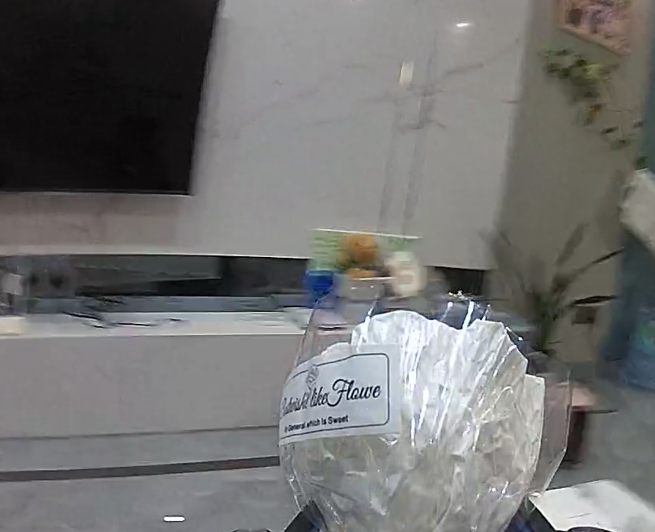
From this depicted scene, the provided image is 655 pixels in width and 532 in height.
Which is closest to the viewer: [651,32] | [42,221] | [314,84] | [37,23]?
[37,23]

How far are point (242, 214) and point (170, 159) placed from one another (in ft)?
1.051

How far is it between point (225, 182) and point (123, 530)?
108.9 centimetres

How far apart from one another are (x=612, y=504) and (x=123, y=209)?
1.565 metres

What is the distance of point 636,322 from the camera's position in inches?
100.53

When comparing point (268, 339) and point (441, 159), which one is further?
point (441, 159)

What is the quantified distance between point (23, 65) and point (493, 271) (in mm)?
1842

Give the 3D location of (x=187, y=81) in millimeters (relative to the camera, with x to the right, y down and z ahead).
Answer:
(-420, -549, 1653)

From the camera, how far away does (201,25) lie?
1.630m

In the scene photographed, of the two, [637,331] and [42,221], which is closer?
[42,221]

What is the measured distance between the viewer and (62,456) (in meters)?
1.437

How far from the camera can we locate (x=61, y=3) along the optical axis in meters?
1.472

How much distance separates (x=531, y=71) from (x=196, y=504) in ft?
6.420

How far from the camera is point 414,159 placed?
2068mm

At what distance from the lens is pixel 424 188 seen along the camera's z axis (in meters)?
2.102

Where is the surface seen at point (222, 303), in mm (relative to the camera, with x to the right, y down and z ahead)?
(-345, 114, 1918)

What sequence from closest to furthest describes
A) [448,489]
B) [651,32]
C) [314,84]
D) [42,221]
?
[448,489] < [42,221] < [314,84] < [651,32]

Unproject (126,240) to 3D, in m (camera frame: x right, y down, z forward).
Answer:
(-0.630, -0.095, 1.778)

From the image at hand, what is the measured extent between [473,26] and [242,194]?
1.052m

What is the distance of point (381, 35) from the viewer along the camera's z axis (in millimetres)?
1939

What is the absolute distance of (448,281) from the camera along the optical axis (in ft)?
7.265

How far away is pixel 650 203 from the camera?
7.774ft

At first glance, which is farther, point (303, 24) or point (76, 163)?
point (303, 24)
